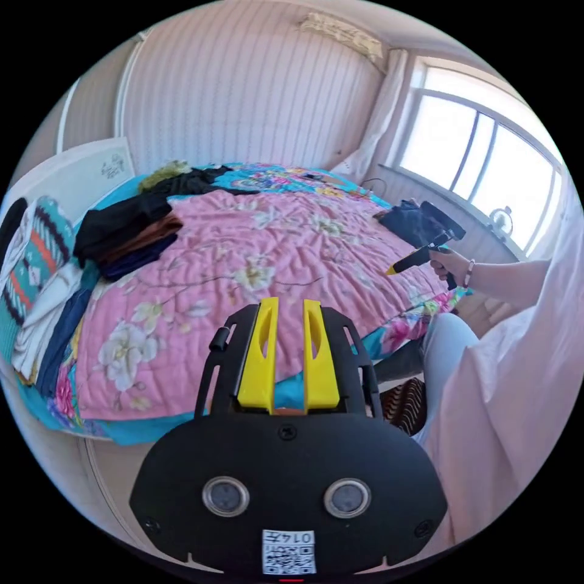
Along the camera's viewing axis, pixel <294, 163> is 156.8 cm out.
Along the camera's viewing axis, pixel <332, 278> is 39.5 cm out.
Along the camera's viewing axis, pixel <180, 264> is 33.2 cm out.
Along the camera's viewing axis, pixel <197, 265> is 33.8 cm out.
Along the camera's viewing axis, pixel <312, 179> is 114.1 cm out.
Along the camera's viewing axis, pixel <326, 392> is 6.4 cm out.
